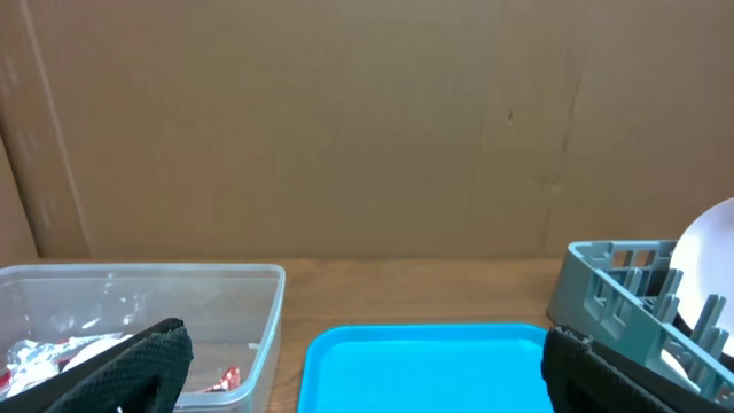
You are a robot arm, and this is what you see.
* **depth at the surface at (301, 91):** 0.541 m.
* **camera range to the surface at (572, 358):** 0.083 m.
* **the surface at (622, 106) depth estimate:** 0.573 m.
* **the surface at (504, 72) camera distance:** 0.546 m.
* **Euclidean distance the surface at (301, 91) to the surface at (188, 164):** 0.210 m.
* **the surface at (188, 164) depth estimate:** 0.574 m.
* **the surface at (178, 350) camera distance:** 0.089 m.
